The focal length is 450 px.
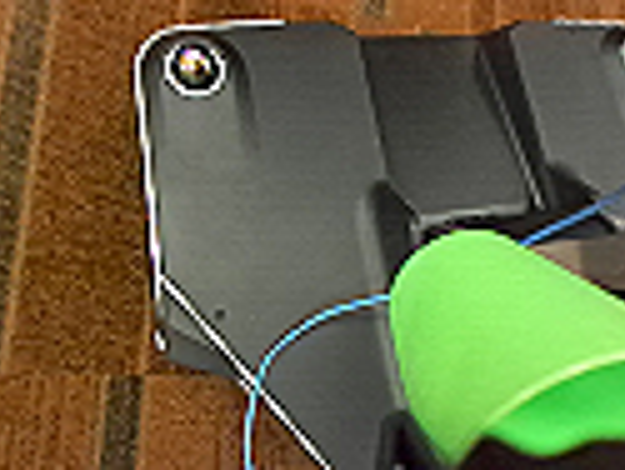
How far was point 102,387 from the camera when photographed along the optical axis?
636 millimetres

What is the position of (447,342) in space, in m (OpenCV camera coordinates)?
(0.041, 0.033, 0.136)

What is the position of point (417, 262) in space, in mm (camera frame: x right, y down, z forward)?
(46, 12, 197)

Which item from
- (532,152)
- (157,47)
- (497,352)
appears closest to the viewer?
(497,352)

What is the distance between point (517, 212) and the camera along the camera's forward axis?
482mm

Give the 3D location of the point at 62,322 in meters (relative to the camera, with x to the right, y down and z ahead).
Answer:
(-0.337, 0.119, 0.636)

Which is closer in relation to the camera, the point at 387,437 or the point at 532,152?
the point at 387,437

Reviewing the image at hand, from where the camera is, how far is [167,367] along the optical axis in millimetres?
655

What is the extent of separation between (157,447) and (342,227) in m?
0.446

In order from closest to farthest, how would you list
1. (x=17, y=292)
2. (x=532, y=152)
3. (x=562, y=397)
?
(x=562, y=397)
(x=532, y=152)
(x=17, y=292)

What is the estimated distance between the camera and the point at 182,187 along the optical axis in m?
0.406

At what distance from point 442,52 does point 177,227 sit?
14.74 inches

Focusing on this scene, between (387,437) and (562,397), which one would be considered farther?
(562,397)

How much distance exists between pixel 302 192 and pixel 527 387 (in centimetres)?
33.4

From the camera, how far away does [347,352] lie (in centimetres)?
38.3

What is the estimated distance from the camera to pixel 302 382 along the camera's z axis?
375mm

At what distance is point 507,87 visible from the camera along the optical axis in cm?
51.3

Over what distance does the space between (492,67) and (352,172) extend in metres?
0.246

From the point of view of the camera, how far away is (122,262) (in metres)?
0.656

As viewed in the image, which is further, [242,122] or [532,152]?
[532,152]

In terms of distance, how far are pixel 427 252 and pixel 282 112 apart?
28.0 cm

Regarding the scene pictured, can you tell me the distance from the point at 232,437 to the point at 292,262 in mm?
382

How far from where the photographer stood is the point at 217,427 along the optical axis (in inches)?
25.82
